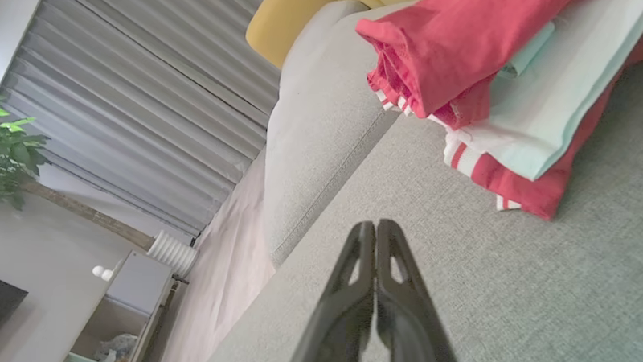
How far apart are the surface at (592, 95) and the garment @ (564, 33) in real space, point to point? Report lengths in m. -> 0.03 meters
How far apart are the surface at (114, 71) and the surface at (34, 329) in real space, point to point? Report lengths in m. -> 2.13 meters
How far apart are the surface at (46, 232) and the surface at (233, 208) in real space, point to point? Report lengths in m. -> 1.38 meters
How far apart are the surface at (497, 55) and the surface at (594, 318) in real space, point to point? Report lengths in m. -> 0.11 meters
